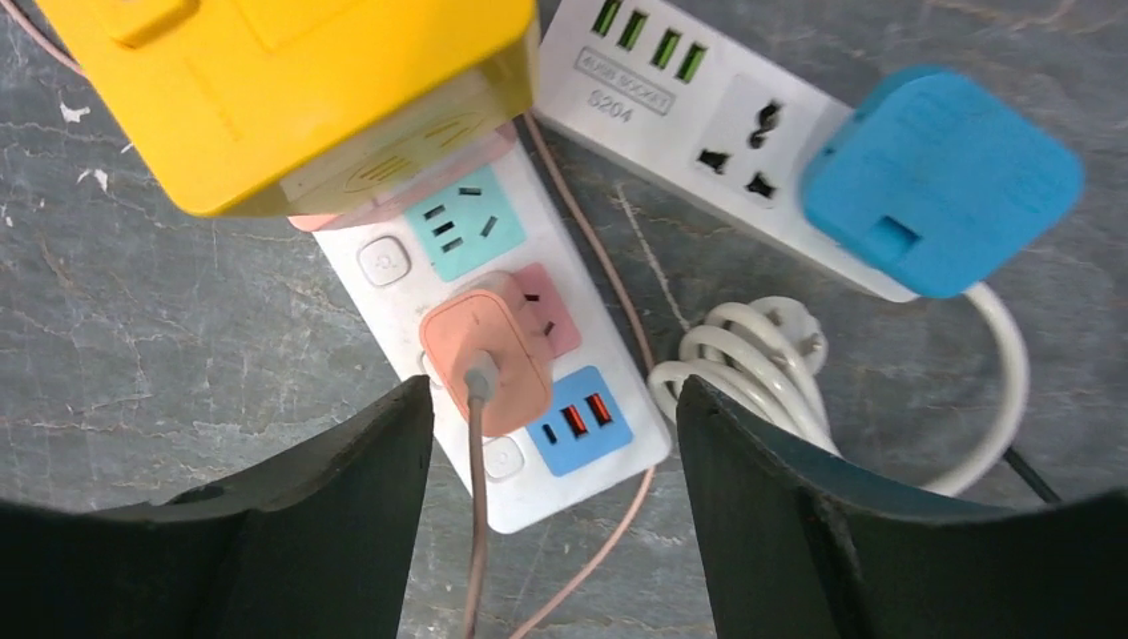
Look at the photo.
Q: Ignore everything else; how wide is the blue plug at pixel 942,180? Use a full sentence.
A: A grasp on the blue plug at pixel 942,180 requires a jaw opening of about 6.6 cm.
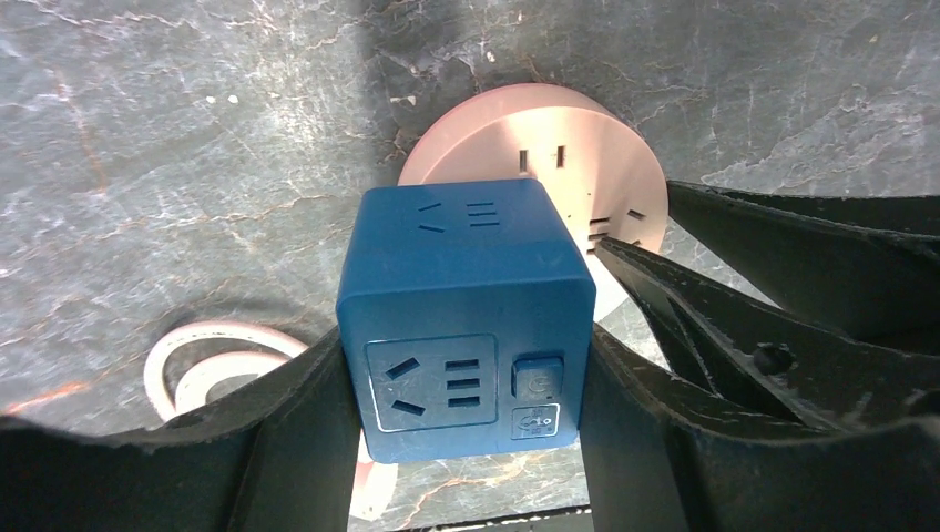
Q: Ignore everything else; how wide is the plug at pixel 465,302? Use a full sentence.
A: A grasp on the plug at pixel 465,302 requires a jaw opening of about 5.8 cm.
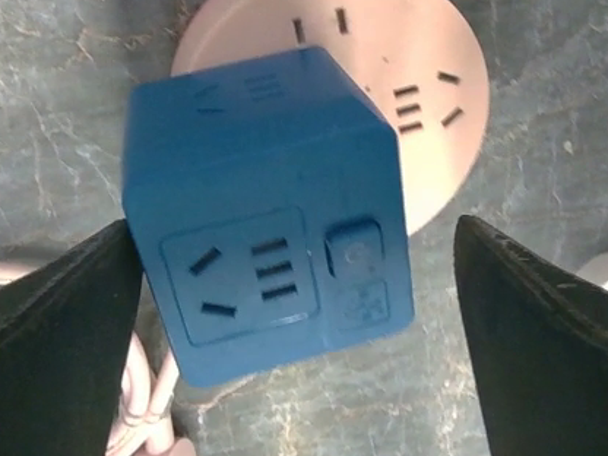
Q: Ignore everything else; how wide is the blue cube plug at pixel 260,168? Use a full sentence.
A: A grasp on the blue cube plug at pixel 260,168 requires a jaw opening of about 5.7 cm.
